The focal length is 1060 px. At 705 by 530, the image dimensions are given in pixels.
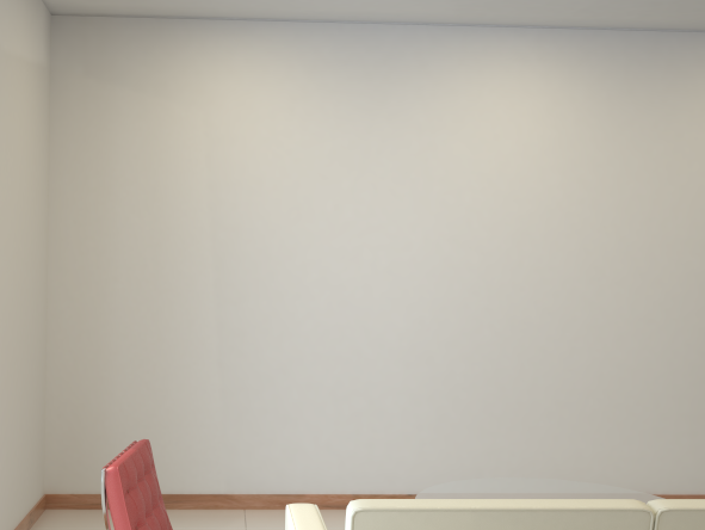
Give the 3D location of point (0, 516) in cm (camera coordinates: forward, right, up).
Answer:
(535, -182, -130)

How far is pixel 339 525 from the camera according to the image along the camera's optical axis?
21.1ft

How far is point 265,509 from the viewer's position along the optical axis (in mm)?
6827

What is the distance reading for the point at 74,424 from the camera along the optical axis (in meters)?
6.70

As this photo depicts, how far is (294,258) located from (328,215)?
1.19 feet

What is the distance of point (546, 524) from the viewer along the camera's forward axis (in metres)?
2.71

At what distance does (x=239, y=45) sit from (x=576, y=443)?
343cm

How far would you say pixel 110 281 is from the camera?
6.74m

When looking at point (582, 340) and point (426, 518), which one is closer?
point (426, 518)

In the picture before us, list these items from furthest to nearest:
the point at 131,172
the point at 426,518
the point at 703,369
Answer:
the point at 703,369 > the point at 131,172 > the point at 426,518

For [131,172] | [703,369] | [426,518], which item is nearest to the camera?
[426,518]

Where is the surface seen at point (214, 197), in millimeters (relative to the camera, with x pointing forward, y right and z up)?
(6829, -901, 439)

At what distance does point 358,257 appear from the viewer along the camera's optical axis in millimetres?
6938

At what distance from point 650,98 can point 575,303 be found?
146 cm

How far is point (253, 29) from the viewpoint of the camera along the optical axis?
6878mm

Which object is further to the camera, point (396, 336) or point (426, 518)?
point (396, 336)

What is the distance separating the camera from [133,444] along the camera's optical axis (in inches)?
168

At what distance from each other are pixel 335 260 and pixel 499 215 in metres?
1.13

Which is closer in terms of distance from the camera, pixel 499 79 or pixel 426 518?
pixel 426 518

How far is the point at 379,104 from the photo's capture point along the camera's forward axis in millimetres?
6970

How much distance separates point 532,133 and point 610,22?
0.86m

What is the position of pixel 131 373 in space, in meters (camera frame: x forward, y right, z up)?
(6.75, -1.43, -0.70)

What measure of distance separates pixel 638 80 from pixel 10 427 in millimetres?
4586
